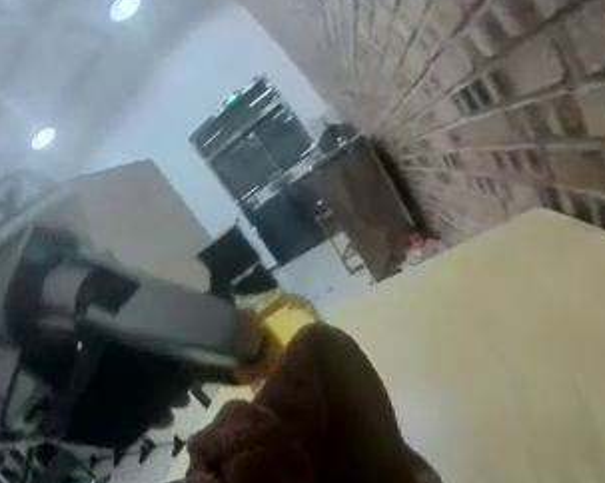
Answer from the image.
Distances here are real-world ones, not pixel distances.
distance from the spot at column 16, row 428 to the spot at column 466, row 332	36.6 centimeters
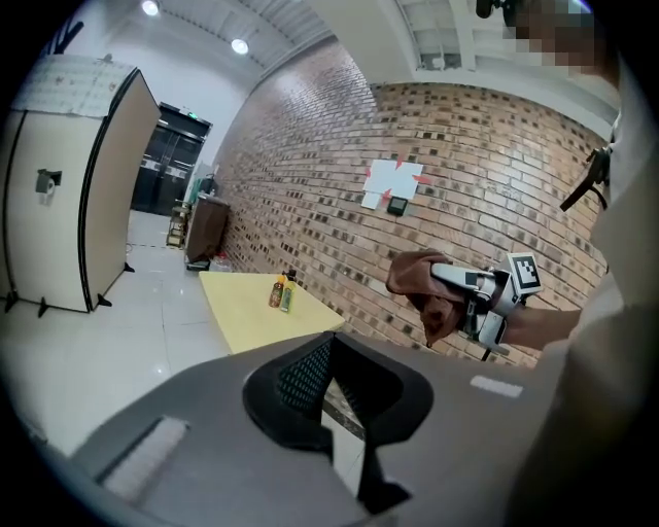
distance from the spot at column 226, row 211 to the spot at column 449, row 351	258.0 centimeters
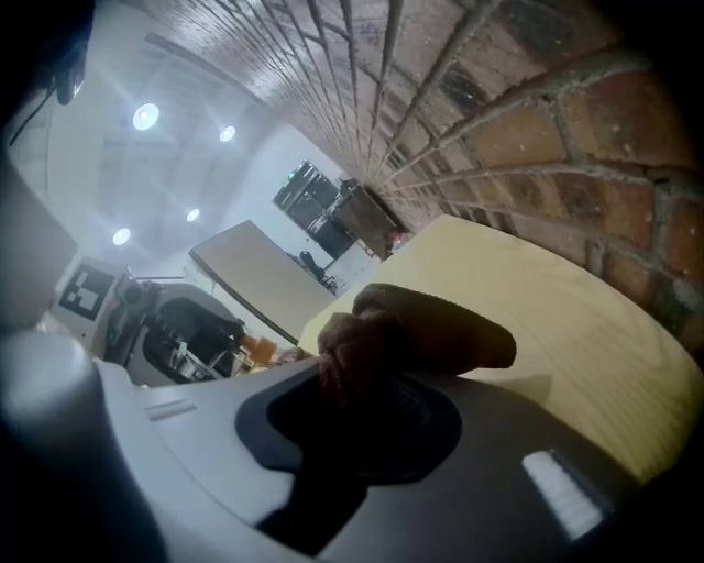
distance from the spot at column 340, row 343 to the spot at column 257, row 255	204.1 centimeters
